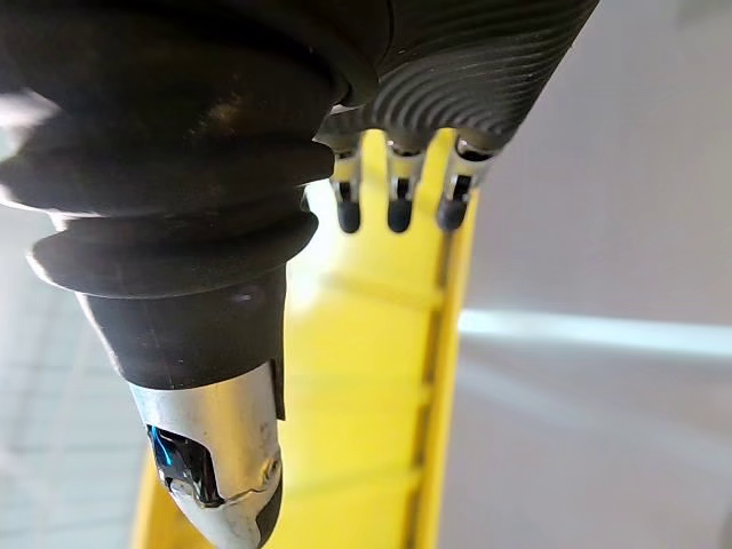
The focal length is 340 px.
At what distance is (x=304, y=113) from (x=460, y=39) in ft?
0.116

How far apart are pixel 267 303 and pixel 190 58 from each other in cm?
4.2

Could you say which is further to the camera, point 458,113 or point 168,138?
point 458,113

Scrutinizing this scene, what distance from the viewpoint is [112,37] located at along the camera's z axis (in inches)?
1.51

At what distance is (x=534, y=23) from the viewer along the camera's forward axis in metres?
0.067

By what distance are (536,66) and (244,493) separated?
12.5cm

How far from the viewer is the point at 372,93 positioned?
7.1 centimetres

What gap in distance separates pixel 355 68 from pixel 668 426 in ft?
2.969

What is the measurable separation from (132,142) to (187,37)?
0.049 feet

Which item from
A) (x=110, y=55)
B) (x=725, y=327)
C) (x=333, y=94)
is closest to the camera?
(x=110, y=55)

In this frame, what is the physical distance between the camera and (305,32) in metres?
0.052

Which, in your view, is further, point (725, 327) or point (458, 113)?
point (725, 327)

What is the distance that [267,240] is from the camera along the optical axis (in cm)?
6.1

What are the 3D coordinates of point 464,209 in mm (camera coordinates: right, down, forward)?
(49, -35, 157)

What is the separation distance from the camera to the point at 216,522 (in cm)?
8.9

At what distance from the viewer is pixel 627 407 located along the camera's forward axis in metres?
0.718

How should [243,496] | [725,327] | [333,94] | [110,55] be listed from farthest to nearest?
[725,327] > [243,496] > [333,94] > [110,55]

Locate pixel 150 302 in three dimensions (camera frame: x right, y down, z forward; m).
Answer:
(-0.036, 0.003, 0.061)

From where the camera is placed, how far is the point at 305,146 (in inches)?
2.46

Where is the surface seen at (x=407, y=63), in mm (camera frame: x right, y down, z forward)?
(11, -47, 72)

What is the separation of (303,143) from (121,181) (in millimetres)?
30

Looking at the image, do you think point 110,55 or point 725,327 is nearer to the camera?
point 110,55

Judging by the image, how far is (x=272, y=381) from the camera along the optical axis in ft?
0.272
